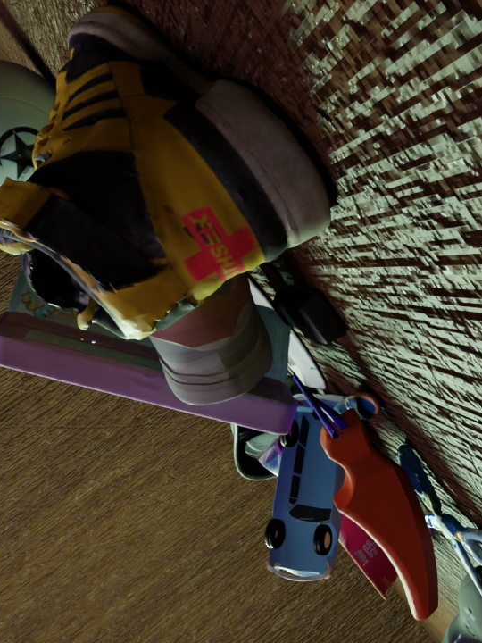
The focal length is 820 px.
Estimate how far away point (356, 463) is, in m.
0.75
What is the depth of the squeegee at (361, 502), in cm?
57.2
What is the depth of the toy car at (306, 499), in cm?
68.4
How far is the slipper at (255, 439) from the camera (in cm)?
94.2
